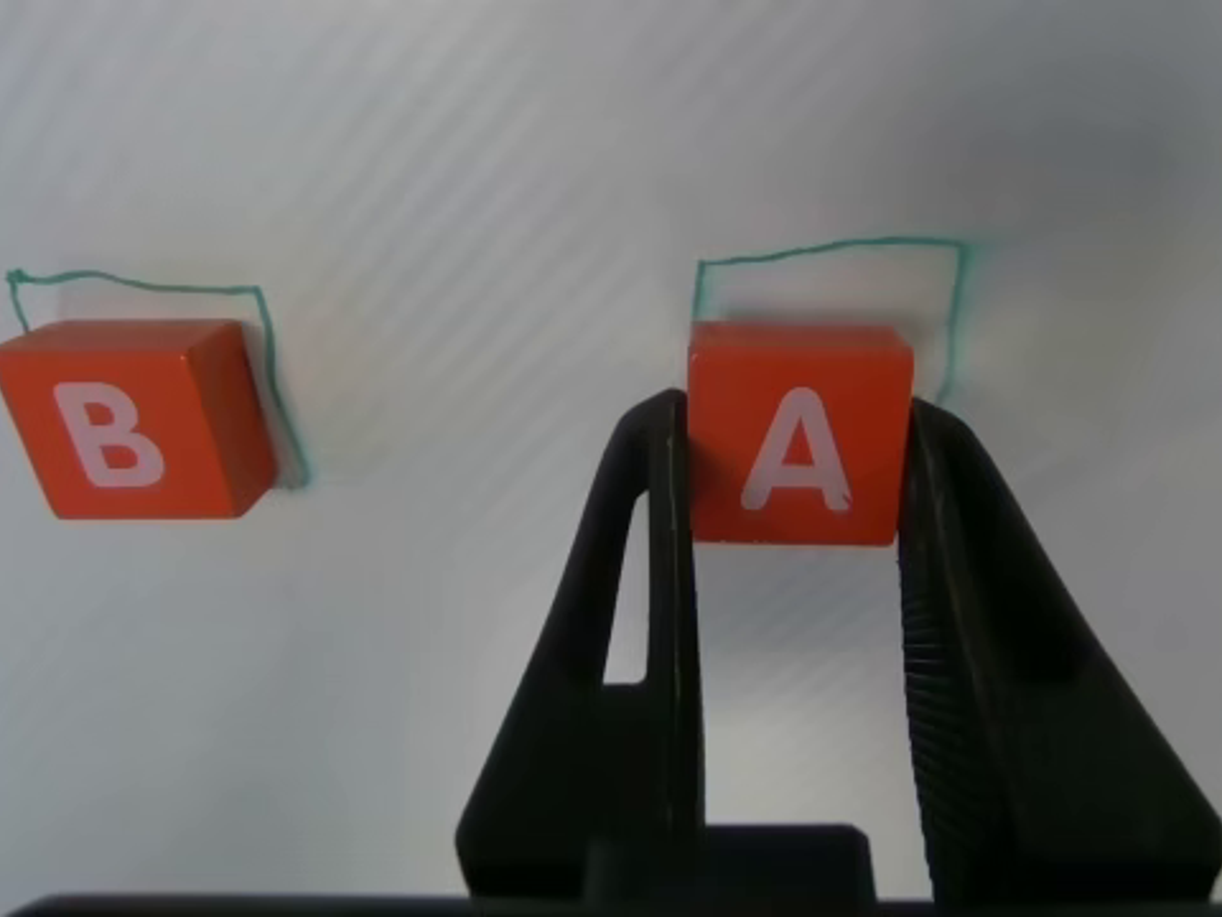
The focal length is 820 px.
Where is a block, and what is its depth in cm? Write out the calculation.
Pixel: (128, 393)
Endpoints: (133, 322), (133, 518)
Size in pixels = 518 - 322 = 196 px
True size ≈ 3.1 cm
Distance from the camera = focal length × true size / size in pixels = 820 × 3.1 / 196 = 13.0 cm
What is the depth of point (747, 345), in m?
0.109
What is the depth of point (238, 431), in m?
0.133
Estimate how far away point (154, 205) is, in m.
0.126
